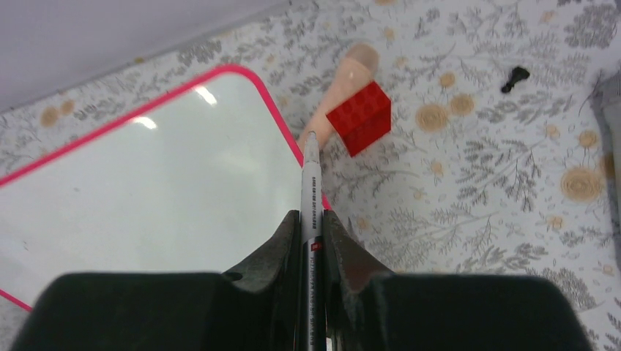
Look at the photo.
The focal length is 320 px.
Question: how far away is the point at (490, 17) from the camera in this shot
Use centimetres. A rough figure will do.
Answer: ~42 centimetres.

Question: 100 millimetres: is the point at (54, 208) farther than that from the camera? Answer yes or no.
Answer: Yes.

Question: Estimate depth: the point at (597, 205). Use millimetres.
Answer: ~350 millimetres.

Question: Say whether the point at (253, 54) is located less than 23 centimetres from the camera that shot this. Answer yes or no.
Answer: No.

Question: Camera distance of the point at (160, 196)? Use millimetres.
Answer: ~263 millimetres.

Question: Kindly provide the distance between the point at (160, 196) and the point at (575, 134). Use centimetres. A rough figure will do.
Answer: ~45 centimetres.

